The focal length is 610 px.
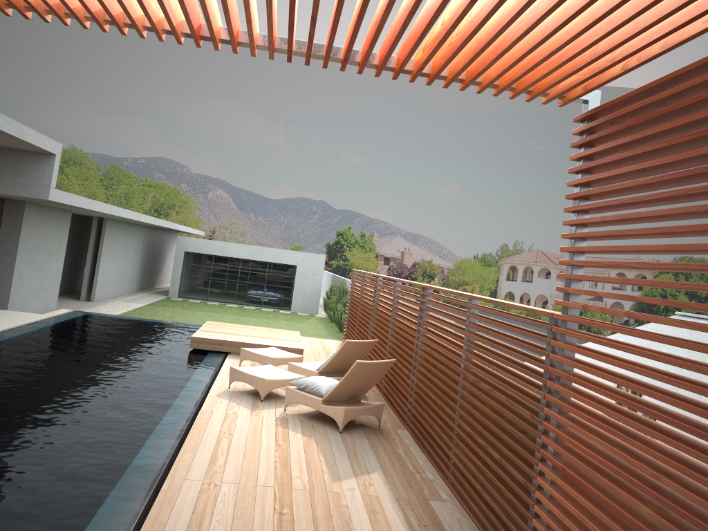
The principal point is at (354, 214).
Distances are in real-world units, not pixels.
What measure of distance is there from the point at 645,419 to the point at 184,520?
3.04m

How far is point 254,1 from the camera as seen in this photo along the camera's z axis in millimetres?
3224

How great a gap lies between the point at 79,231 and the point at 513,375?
2214 cm

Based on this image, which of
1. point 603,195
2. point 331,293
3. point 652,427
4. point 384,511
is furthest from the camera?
point 331,293

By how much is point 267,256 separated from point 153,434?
73.1 ft

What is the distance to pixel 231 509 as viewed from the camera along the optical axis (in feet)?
14.6

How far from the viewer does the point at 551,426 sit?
3.74 meters

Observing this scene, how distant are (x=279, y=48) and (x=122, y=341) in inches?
338

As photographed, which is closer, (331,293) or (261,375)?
(261,375)

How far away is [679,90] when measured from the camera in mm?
2936

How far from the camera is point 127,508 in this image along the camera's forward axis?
14.0ft

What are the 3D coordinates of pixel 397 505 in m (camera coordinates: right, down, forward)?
(0.35, 2.35, 4.94)

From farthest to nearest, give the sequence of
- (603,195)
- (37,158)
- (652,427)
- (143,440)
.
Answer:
(37,158)
(143,440)
(603,195)
(652,427)

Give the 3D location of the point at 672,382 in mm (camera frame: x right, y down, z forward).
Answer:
(1405, 744, 2697)

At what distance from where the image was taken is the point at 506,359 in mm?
4653

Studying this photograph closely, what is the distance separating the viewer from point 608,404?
3.30m

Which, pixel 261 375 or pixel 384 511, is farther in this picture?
pixel 261 375

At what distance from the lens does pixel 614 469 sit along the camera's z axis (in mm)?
3038

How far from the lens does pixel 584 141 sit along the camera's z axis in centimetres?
382

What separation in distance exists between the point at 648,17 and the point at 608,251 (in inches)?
50.8

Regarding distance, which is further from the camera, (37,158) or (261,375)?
(37,158)

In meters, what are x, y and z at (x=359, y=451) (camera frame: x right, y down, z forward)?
(0.05, 2.41, 6.23)

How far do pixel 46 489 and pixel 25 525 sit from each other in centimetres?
56
